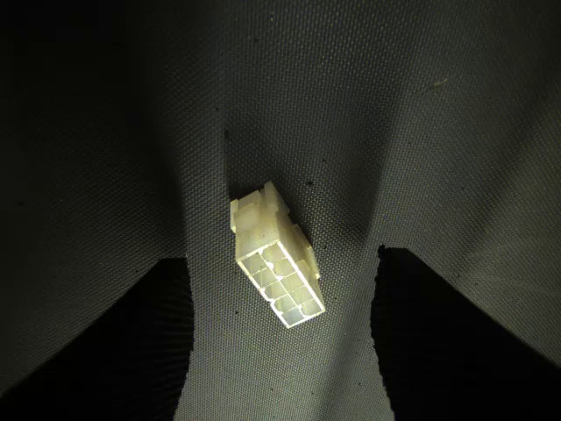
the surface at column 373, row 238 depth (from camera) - 0.15 m
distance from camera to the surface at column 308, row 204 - 0.14 m
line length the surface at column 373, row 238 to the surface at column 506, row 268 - 0.05 m
